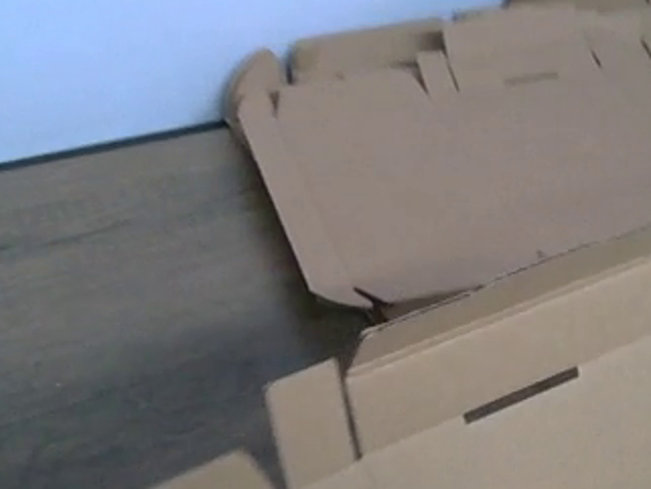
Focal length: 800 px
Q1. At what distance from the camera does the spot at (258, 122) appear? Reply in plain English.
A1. The spot at (258, 122) is at a depth of 62.4 centimeters.

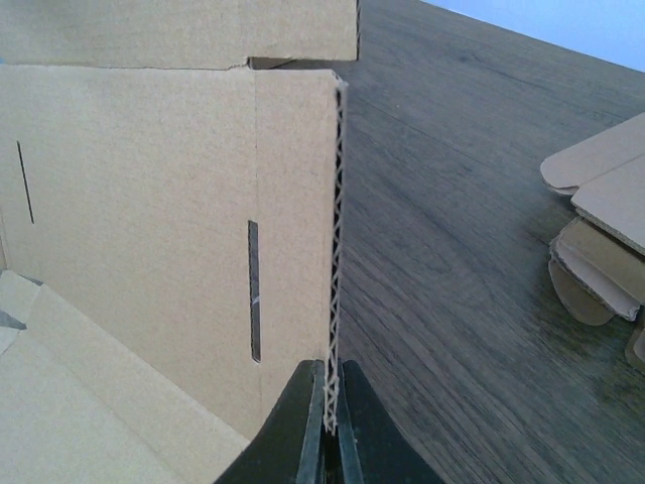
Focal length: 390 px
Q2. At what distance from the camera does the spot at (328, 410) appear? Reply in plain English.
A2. The spot at (328, 410) is at a depth of 7.3 centimeters.

